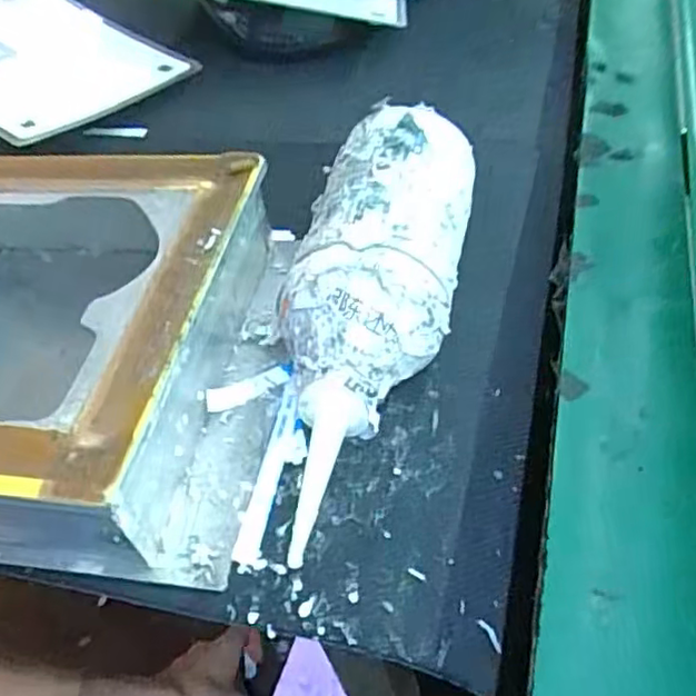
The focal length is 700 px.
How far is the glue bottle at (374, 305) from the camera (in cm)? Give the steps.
Edges: (383, 100), (296, 569)
True size ≈ 20.7 cm
Size in the image = √((383 − 296)² + (569 − 100)²) = 477 px
Distance from the camera = focal length × true size ÷ size in the image = 700 × 20.7 ÷ 477 = 30.4 cm
